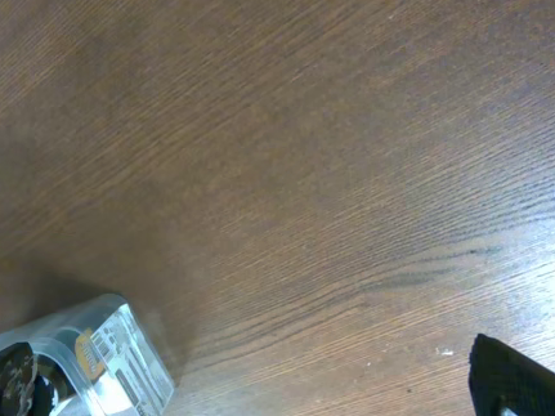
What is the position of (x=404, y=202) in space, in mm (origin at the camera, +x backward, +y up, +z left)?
(-295, 3, -86)

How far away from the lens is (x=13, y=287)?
363 mm

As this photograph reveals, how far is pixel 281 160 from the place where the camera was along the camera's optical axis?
29.8cm

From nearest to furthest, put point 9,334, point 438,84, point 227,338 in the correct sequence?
point 438,84
point 227,338
point 9,334

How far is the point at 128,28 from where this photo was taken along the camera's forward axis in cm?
28.8

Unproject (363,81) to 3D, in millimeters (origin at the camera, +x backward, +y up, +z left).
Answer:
(-278, 82, -55)

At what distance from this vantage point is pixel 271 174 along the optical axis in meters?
0.302

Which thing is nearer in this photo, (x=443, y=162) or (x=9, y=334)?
(x=443, y=162)

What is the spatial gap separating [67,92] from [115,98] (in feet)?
0.133

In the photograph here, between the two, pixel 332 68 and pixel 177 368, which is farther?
pixel 177 368

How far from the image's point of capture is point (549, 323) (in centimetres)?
30.4

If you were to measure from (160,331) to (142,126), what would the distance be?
0.174 m

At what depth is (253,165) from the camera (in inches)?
11.89

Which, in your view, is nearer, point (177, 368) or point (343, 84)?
point (343, 84)

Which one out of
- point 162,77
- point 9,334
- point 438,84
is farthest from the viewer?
point 9,334

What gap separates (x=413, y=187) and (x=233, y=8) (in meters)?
0.170

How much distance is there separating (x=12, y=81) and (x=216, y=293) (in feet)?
0.767

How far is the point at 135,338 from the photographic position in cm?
34.1

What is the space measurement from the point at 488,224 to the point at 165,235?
0.762 feet

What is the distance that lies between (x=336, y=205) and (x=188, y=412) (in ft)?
0.772

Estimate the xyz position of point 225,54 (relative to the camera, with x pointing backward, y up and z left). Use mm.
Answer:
(-284, 105, 36)

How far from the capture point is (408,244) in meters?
0.302

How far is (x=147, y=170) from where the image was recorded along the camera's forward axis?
1.030 ft
